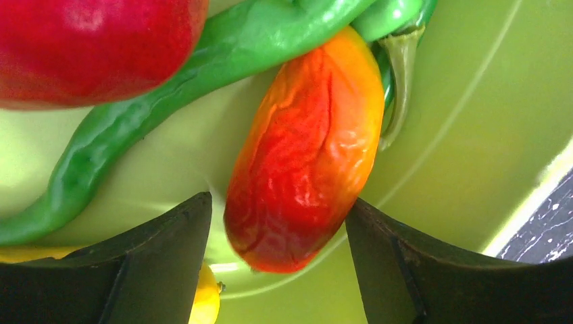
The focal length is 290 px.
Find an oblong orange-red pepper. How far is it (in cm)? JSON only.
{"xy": [303, 154], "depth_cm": 10.1}
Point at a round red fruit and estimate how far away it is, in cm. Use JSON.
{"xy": [88, 48], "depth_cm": 6.1}
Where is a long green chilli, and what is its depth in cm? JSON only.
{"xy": [163, 95], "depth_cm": 9.9}
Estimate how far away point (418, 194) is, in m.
0.127
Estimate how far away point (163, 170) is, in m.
0.140
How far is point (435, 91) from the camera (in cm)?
12.5
